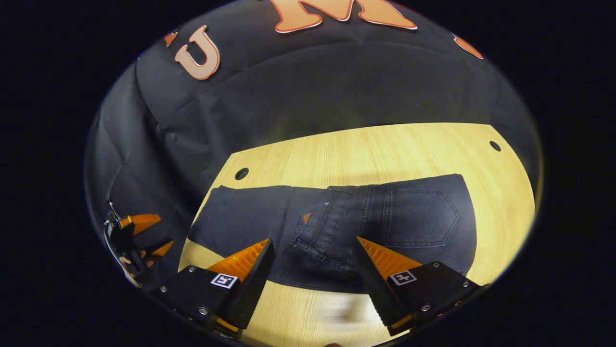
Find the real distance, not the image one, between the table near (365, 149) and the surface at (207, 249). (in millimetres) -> 515 millimeters
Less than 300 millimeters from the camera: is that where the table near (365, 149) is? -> no
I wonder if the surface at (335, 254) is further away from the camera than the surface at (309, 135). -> no
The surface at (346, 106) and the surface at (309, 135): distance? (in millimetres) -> 178 millimeters
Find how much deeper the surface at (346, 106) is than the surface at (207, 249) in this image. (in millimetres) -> 102 millimeters
